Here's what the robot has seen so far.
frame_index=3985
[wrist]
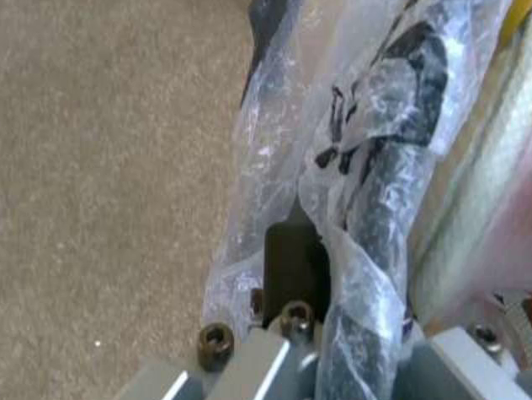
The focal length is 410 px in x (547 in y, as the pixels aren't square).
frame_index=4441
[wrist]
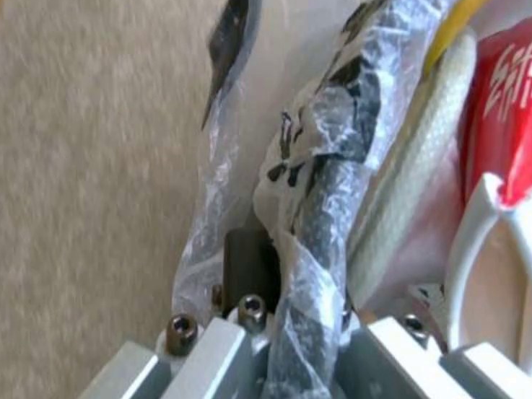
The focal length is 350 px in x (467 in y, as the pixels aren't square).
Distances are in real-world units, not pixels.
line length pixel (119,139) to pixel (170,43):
10 centimetres
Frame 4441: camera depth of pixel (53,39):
37 centimetres
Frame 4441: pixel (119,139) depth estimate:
35 centimetres
